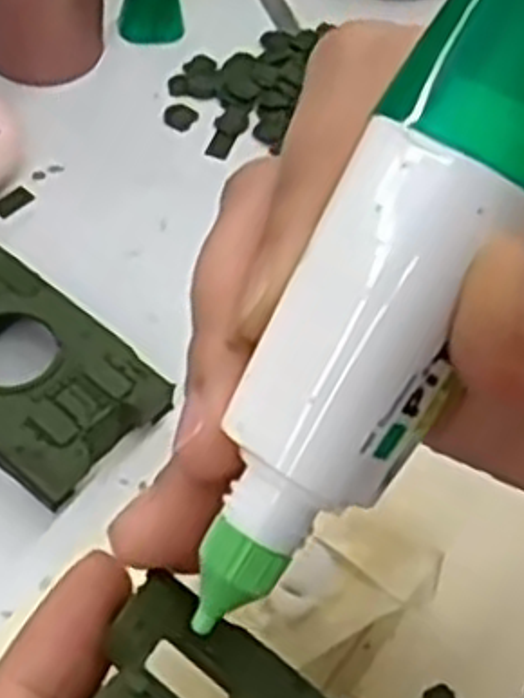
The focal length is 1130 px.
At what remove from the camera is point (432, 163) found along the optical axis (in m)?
0.141

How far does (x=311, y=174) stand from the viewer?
160mm

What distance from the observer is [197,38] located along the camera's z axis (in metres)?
0.422

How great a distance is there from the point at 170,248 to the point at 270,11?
0.424 ft

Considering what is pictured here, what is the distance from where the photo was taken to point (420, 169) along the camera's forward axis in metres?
0.142

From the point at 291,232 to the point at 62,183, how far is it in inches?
9.03

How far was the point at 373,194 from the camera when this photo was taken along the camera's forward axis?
14.5 cm

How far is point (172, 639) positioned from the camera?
0.551ft

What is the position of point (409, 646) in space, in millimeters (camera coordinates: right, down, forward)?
(36, 75, 294)

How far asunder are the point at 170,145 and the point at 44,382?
4.69 inches

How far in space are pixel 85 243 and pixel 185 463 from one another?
21.1 cm

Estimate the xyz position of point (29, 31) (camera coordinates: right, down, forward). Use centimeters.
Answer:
(-8.1, -11.0, 38.5)

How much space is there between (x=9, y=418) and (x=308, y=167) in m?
0.160

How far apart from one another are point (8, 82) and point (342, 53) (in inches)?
10.39

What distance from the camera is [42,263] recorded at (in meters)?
0.358

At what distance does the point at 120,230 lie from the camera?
36.7 cm

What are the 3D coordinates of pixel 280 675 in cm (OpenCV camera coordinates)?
(0.3, 4.8, 17.2)

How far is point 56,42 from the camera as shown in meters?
0.392
